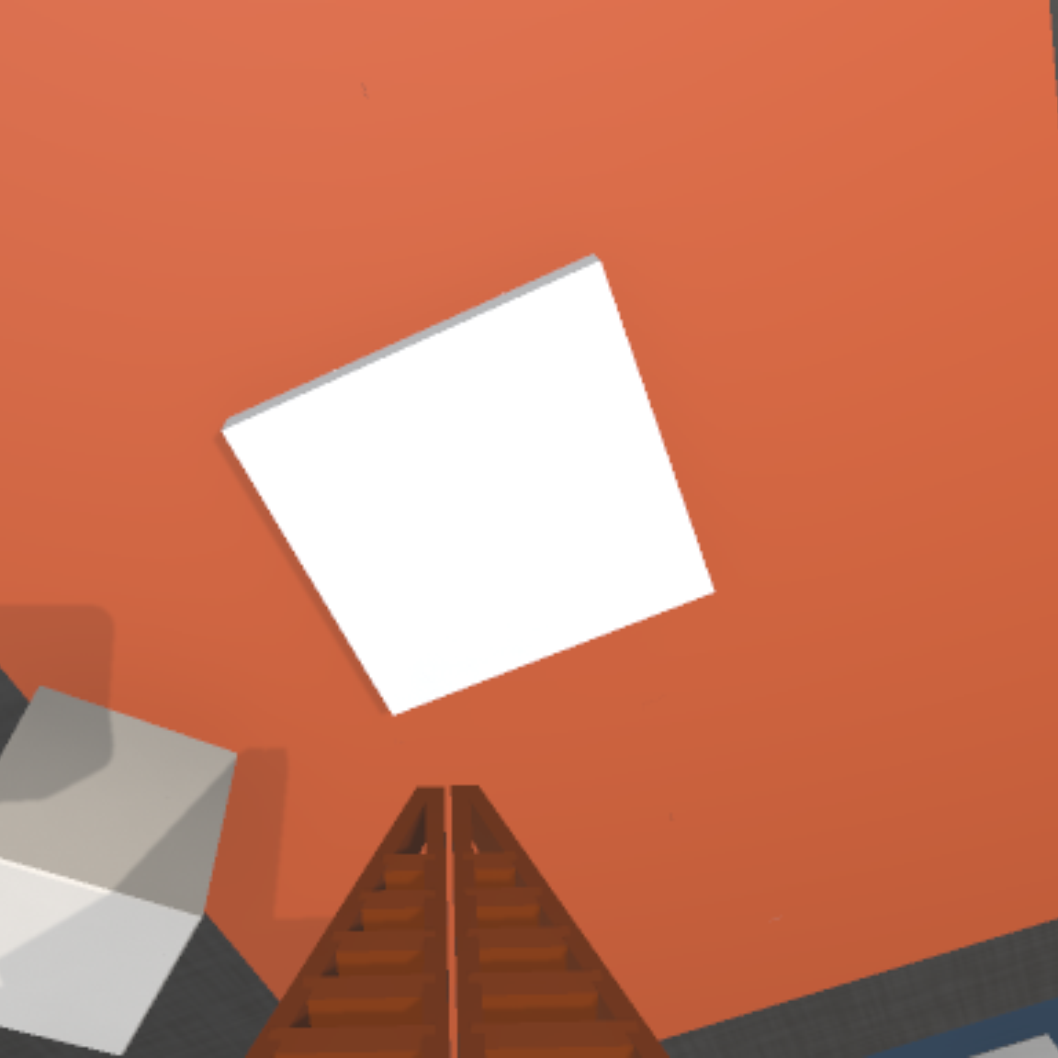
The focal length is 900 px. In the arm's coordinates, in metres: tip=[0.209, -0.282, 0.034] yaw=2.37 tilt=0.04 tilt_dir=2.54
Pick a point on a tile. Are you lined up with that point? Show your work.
Tile: at (480, 489)
Going straight down, the gripper lands at: (426, 542)
Offset right in the image ≈ 0.013 m
Offset up in the image ≈ 0.013 m
Image right, in the arm's axes = (cos(yaw), sin(yaw)) = (cos(2.37), sin(2.37)) = (-0.717, 0.697)
Image up, in the arm's axes = (-sin(yaw), cos(yaw)) = (-0.697, -0.717)
Move = offset right · image right + offset up · image up = 0.013 · (-0.717, 0.697) + 0.013 · (-0.697, -0.717) = (-0.018, 0.000) m
Goal = tip + move = (0.209, -0.282) + (-0.018, 0.000) = (0.191, -0.282) m
Distance to move = √((-0.018)² + 0.000²) = 0.018 m
Lined up (within 0.02 m)? 0.018 < 0.02, so yes
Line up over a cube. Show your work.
Cube: at (73, 877)
Going straight down, the gripper lands at: (426, 542)
Offset right in the image ≈ -0.079 m
Offset up in the image ≈ -0.053 m
Image right, in the arm's axes = (cos(yaw), sin(yaw)) = (cos(2.37), sin(2.37)) = (-0.717, 0.697)
Image up, in the arm's axes = (-sin(yaw), cos(yaw)) = (-0.697, -0.717)
Move = offset right · image right + offset up · image up = -0.079 · (-0.717, 0.697) + (-0.053) · (-0.697, -0.717) = (0.094, -0.017) m
Goal = tip + move = (0.209, -0.282) + (0.094, -0.017) = (0.303, -0.299) m
Distance to move = √(0.094² + (-0.017)²) = 0.096 m
Already lined up (within 0.02 m)? 0.096 ≥ 0.02, so no
